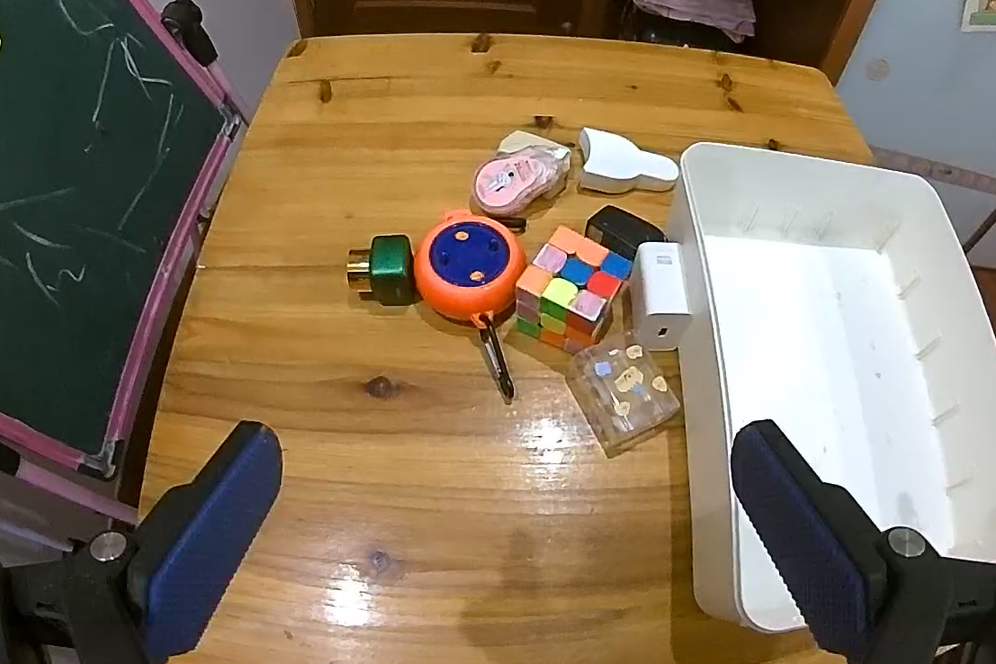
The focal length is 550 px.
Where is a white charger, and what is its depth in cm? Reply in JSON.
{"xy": [659, 296], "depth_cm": 33.4}
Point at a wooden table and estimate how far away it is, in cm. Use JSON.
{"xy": [410, 506], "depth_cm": 30.7}
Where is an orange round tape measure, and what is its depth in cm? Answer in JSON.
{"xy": [469, 269], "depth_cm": 36.2}
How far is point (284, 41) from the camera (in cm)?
141.6
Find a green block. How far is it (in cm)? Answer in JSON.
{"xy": [385, 269], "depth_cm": 35.8}
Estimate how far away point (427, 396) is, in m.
0.347
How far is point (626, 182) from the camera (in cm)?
43.8
